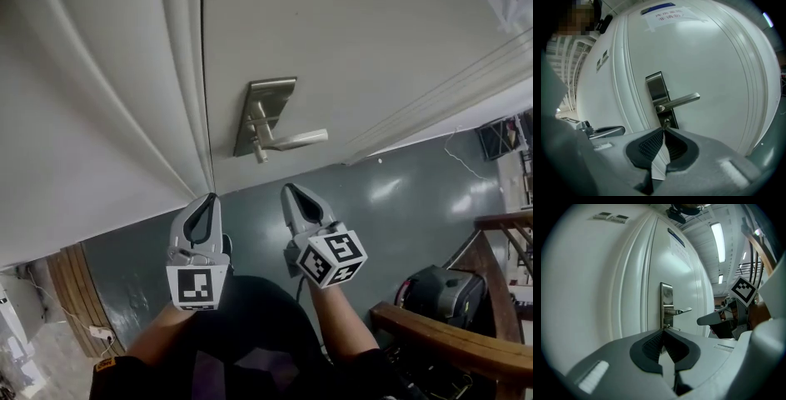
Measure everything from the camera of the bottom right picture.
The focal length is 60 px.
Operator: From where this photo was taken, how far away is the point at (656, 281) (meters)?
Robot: Around 0.229 meters
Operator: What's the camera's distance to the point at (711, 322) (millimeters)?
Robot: Around 121 millimeters
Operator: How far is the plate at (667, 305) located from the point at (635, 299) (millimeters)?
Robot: Around 131 millimeters
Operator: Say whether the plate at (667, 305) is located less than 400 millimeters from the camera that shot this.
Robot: Yep
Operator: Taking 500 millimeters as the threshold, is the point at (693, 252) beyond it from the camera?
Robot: Yep
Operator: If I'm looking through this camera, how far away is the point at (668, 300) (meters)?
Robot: Around 0.254 meters
